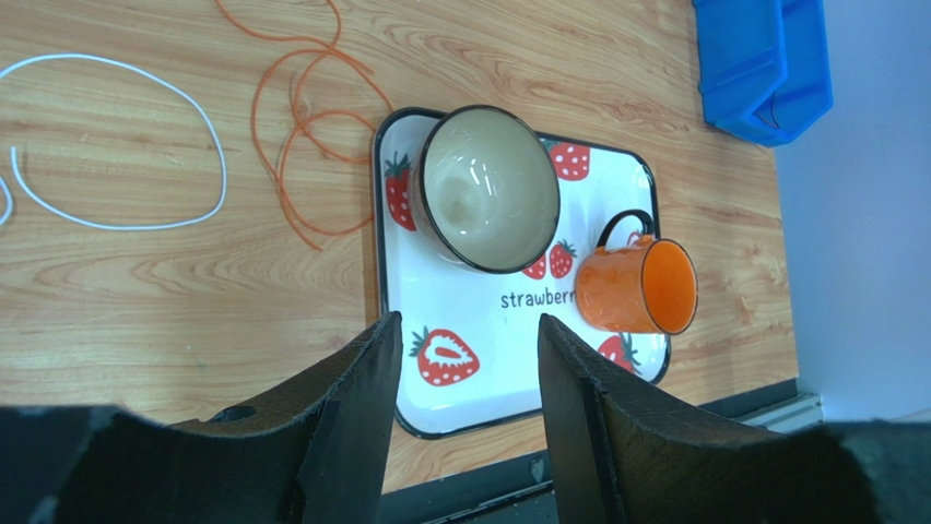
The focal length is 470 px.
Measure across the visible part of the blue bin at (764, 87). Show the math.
Physical size ~ 18.0 cm
Opposite edges: (700, 76), (827, 66)
Size in the image = sqrt((827 - 700)**2 + (76 - 66)**2) = 127 px
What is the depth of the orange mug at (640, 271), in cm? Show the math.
Physical size ~ 11.2 cm
Opposite edges: (578, 271), (694, 271)
Size in the image = 694 - 578 = 116 px
Distance from the camera = focal length * physical size / size in the image = 470 * 11.2 / 116 = 45.4 cm
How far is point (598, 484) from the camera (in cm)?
7.7
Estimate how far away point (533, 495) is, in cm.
43.7
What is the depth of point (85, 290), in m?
0.268
